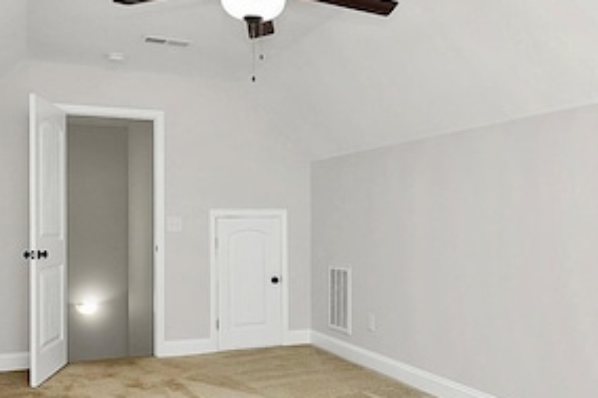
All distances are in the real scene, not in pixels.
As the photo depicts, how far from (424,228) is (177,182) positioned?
8.06 ft

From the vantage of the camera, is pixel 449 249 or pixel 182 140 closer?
pixel 449 249

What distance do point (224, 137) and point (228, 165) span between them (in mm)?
257

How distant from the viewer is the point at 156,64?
5.70 m

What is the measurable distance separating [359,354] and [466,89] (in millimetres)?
2574

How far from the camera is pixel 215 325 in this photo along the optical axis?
619cm

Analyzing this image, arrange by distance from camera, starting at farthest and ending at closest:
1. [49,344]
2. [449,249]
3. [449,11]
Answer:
1. [49,344]
2. [449,249]
3. [449,11]

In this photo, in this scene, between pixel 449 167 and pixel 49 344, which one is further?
pixel 49 344

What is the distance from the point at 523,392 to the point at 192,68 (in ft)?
12.4

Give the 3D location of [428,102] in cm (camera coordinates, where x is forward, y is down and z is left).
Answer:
(440, -64, -87)

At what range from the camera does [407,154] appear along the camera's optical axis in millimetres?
4996

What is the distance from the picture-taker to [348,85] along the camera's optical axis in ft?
16.2

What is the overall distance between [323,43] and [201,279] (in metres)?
2.60

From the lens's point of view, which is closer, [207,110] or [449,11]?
[449,11]

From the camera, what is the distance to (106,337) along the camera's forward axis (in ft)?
28.7

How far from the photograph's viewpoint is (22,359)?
5.66m

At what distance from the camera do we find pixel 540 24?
318 centimetres

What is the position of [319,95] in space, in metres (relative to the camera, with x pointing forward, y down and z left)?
(5.39, -0.83, -0.18)

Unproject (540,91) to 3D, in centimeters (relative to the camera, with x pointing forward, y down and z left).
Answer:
(358, -59, -133)

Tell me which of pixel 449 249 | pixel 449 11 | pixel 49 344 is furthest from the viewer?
pixel 49 344

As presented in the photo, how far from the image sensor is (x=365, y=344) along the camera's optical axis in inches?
216

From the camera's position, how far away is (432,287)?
4.65 meters

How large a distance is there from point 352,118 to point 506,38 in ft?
6.57
